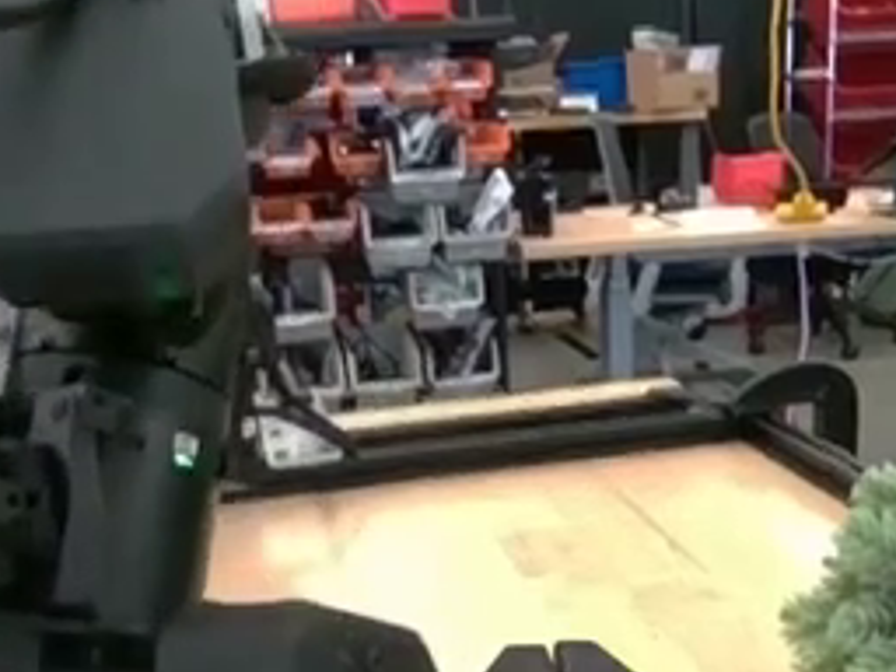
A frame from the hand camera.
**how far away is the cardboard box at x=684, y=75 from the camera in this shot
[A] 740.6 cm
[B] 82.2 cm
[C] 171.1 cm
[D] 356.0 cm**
[D]

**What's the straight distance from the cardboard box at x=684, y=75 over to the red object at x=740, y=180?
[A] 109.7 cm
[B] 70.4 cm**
[A]

